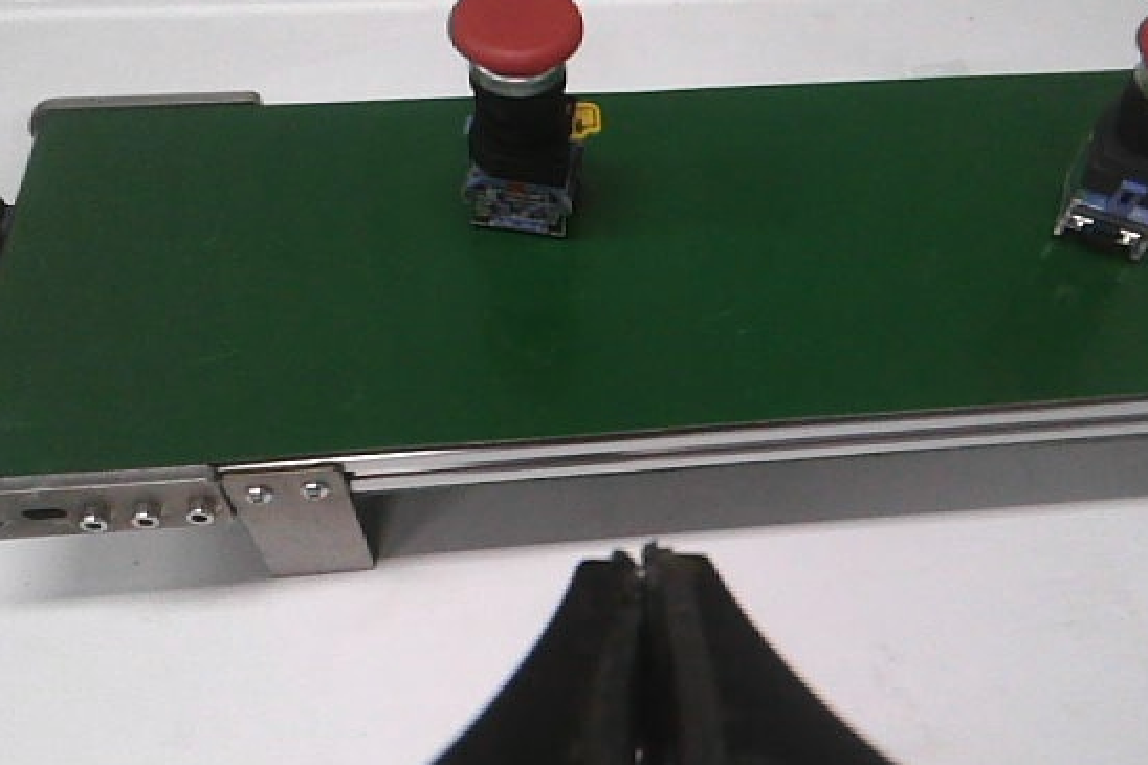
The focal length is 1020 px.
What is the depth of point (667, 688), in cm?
9.7
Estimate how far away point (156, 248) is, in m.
0.332
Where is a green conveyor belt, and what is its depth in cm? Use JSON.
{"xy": [237, 283], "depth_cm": 32.6}
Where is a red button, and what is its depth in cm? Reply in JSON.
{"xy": [516, 26], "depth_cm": 28.9}
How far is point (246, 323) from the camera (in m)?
0.318
